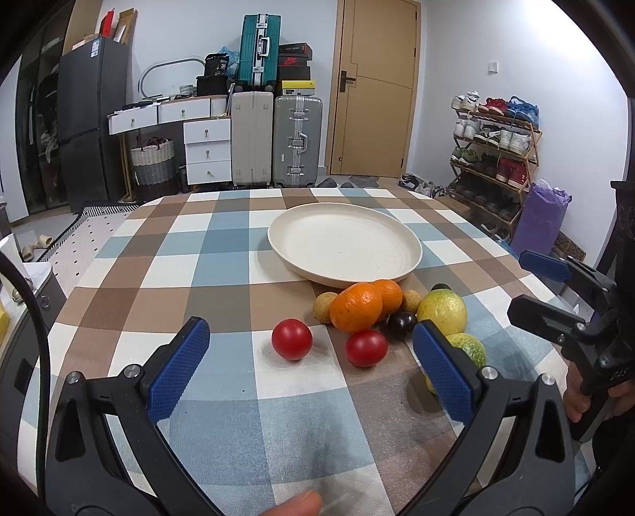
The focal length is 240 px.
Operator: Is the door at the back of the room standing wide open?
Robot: No, the door is closed.
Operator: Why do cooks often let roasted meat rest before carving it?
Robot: Resting helps the meat keep more of its juices when it is cut.
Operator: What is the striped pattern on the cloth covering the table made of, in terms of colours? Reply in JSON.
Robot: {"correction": "The cloth is checked, not striped", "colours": ["blue", "brown", "white"]}
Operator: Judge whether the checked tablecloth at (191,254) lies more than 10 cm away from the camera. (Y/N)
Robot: Y.
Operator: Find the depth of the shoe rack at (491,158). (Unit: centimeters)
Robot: 148.0
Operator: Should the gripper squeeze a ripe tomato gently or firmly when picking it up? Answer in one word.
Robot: Gently
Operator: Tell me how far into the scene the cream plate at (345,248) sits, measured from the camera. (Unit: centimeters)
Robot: 37.1
